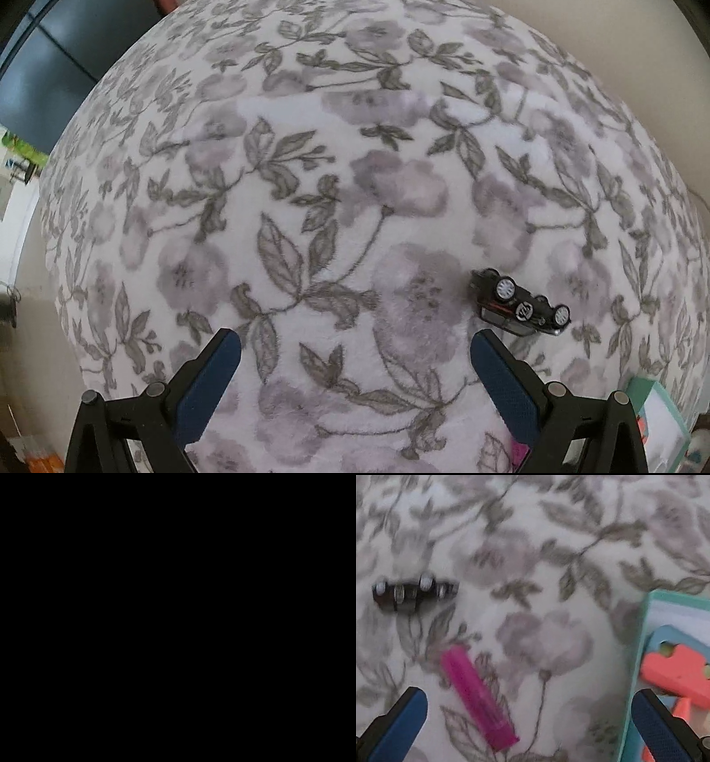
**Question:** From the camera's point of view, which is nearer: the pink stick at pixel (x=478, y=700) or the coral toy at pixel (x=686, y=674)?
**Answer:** coral toy

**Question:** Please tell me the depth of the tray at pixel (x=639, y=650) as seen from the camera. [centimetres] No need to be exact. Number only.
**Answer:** 14

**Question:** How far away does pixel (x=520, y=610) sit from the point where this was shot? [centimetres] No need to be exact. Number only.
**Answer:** 19

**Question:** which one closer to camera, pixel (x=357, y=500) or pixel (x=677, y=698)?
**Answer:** pixel (x=677, y=698)

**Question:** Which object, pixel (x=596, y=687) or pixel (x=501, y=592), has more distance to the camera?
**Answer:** pixel (x=501, y=592)

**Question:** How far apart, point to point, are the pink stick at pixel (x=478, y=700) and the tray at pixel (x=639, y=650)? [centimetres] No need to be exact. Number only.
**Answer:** 11

